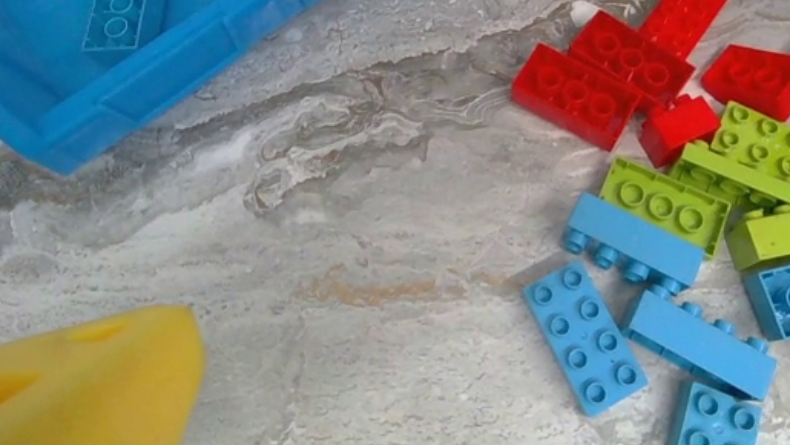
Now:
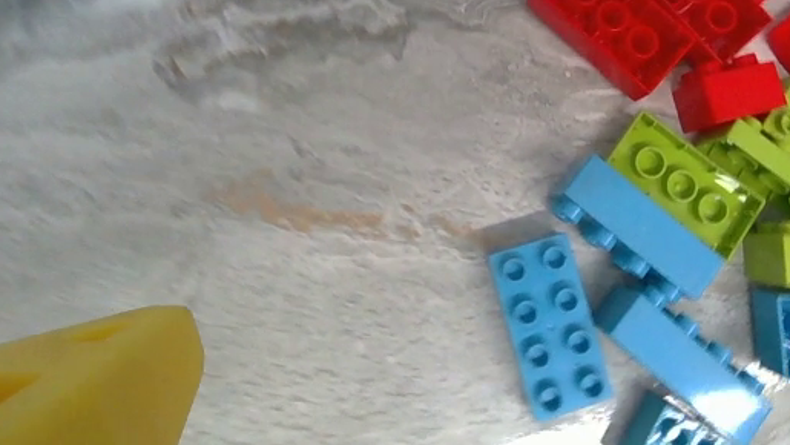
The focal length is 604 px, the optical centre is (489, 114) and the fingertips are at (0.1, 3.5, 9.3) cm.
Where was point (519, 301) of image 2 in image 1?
[553, 318]
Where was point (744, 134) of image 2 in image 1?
[696, 153]
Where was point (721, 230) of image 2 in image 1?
[704, 235]
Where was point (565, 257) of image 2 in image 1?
[581, 275]
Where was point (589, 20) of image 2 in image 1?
[560, 99]
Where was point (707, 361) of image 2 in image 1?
[716, 332]
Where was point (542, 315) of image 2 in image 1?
[573, 326]
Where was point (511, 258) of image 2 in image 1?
[539, 285]
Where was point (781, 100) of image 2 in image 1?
[716, 122]
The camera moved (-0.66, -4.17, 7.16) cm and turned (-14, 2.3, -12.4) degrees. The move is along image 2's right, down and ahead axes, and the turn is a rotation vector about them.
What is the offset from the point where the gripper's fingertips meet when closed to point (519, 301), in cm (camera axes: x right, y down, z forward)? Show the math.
In image 1: (553, 318)
Lens distortion: small
Without the rotation = (553, 318) rotated by (14, -2.3, 12.4) degrees = (499, 170)
Shift in y = 170 − 301 = -131 px
Pixels from centre = 170 − 114 = 56 px
Depth = (focal length × move down − pixels from centre × move ahead) / shift = (604 × (-4.17) − 56 × 7.16) / (-131) = (-2518.68 − 400.96) / (-131) = -2919.64 / (-131) = 22.3 cm
Right of the camera = (x − centre x) × depth / focal length = (519 − 489) × 22.3 / 604 = 1.1 cm
Down from the camera = (y − centre y) × depth / focal length = (301 − 114) × 22.3 / 604 = 6.9 cm
From the fingertips = (right, down, depth) − fingertips = (1.1, 6.9, 22.3) − (0.1, 3.5, 9.3) = (1.0, 3.4, 13.0) cm
Between the fingers? no
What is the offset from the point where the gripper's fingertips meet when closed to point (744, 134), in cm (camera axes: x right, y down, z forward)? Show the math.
In image 1: (696, 153)
Lens distortion: small
Without the rotation = (696, 153) rotated by (14, -2.3, 12.4) degrees = (673, 47)
Shift in y = 47 − 134 = -87 px
Pixels from centre = 47 − 114 = -67 px
Depth = (focal length × move down − pixels from centre × move ahead) / shift = (604 × (-4.17) − (-67) × 7.16) / (-87) = (-2518.68 − (-479.72)) / (-87) = -2038.96 / (-87) = 23.4 cm
Right of the camera = (x − centre x) × depth / focal length = (744 − 489) × 23.4 / 604 = 9.9 cm
Down from the camera = (y − centre y) × depth / focal length = (134 − 114) × 23.4 / 604 = 0.8 cm
From the fingertips = (right, down, depth) − fingertips = (9.9, 0.8, 23.4) − (0.1, 3.5, 9.3) = (9.8, -2.7, 14.1) cm
Between the fingers? no
